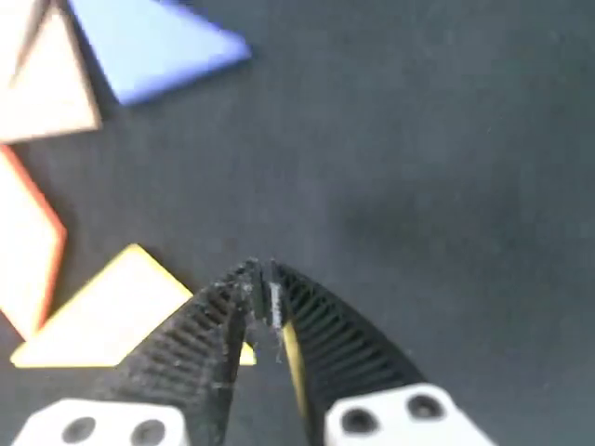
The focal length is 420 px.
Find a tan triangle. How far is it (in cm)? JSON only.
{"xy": [48, 101], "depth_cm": 14.3}
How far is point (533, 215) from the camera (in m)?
0.193
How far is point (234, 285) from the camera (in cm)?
11.9
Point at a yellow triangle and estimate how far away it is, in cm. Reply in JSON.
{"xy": [108, 318], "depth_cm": 17.1}
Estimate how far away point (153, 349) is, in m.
0.095
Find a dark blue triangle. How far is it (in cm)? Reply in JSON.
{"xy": [152, 45], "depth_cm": 13.9}
